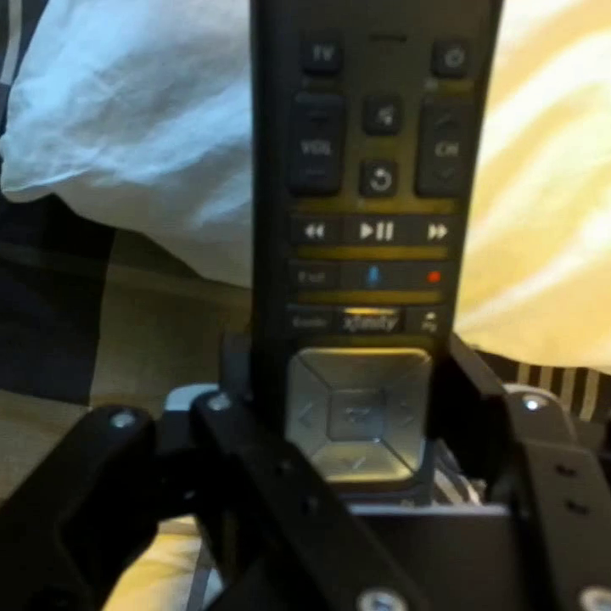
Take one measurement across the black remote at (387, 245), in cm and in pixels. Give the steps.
Real size: about 4.6 cm
Edge pixels: (255, 245), (463, 245)
Size in the image = 463 - 255 = 208 px
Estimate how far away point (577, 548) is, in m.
0.078
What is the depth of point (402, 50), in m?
0.122
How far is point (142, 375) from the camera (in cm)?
32.2
